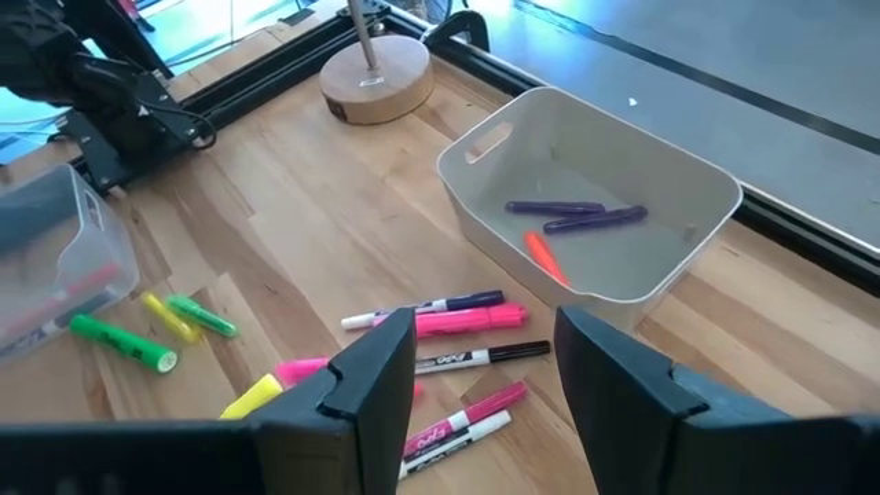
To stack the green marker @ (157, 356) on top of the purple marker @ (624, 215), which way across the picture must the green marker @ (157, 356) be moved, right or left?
right

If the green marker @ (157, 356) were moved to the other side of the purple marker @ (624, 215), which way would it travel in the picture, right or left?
right

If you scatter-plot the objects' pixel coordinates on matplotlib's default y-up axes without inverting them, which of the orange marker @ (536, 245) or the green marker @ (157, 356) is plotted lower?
the orange marker

